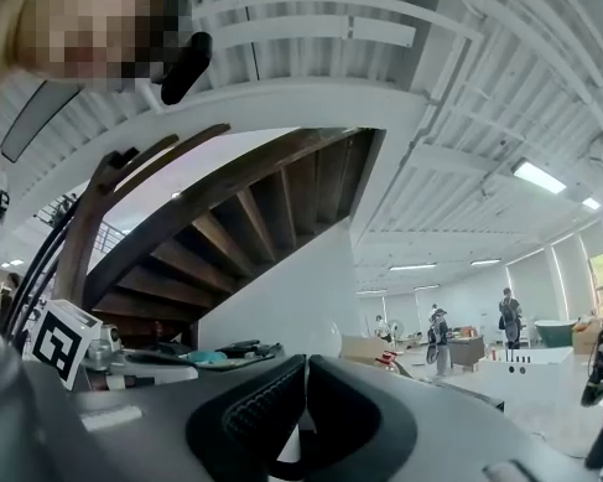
**Question:** In three-dimensional space, how far apart are pixel x=448, y=271 and pixel x=410, y=208?
**Answer:** Roughly 3.2 metres in a straight line.

**Question:** What's the distance from my viewpoint to pixel x=448, y=271?
**Answer:** Pixel x=448, y=271 sits about 4.0 metres away.

**Question:** which is nearer, pixel x=403, y=237 or pixel x=346, y=109
**Answer:** pixel x=346, y=109

**Question:** Which one's further back, pixel x=149, y=301 or pixel x=410, y=208?
**Answer:** My answer is pixel x=410, y=208.

**Question:** Let me know the depth of pixel x=306, y=271.
**Answer:** I'd estimate 2.0 metres.

**Question:** How far away does pixel x=167, y=219 sit from the point where this was shot?
**Answer:** Pixel x=167, y=219 sits about 0.8 metres away.

**Question:** Estimate the real-world distance between pixel x=346, y=109 and pixel x=149, y=301.
**Answer:** Just about 1.9 metres.

